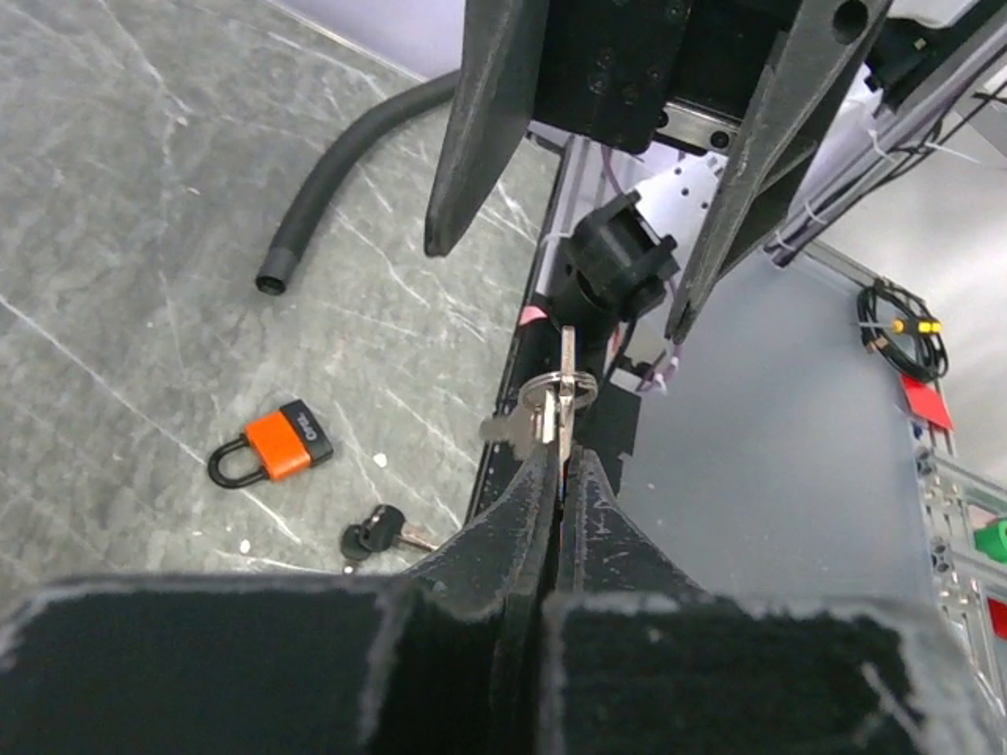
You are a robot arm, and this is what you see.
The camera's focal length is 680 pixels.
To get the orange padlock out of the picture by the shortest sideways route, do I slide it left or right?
left

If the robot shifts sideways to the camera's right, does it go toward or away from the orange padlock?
away from

